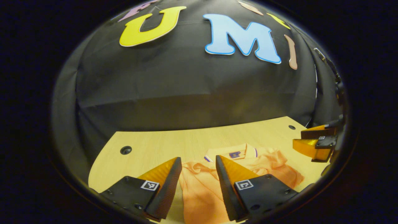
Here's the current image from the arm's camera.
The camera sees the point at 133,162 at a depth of 25 cm.
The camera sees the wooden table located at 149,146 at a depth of 34 cm.
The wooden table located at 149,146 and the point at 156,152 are 5 cm apart.
